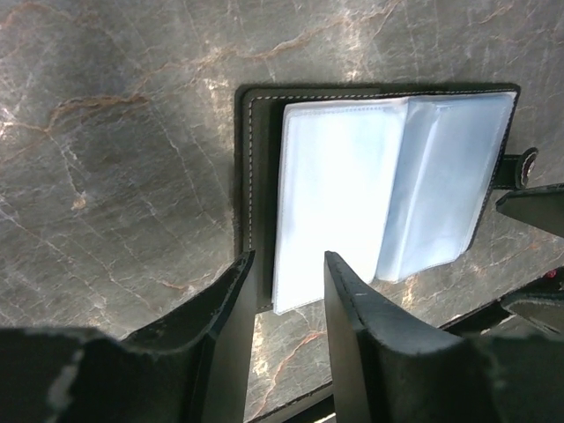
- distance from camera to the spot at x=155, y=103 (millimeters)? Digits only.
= 127
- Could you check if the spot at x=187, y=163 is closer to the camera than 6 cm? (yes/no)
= No.
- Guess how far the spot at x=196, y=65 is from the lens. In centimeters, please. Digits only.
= 12.7
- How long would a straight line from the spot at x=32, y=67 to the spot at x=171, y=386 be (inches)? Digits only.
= 4.1
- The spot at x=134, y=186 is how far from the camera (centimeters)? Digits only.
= 13.5
